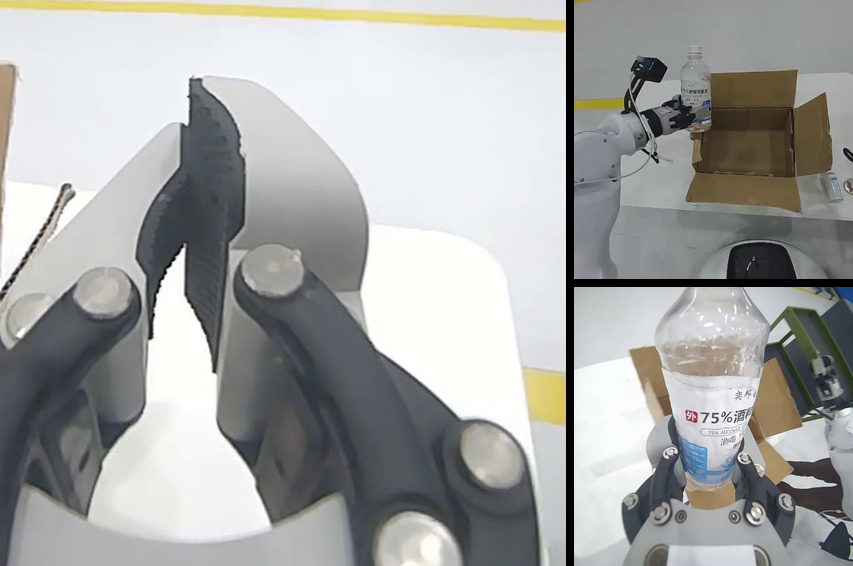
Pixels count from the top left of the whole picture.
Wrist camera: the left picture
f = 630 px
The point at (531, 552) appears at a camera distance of seven centimetres.
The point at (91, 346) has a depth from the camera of eight centimetres.
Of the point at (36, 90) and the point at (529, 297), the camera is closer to the point at (529, 297).
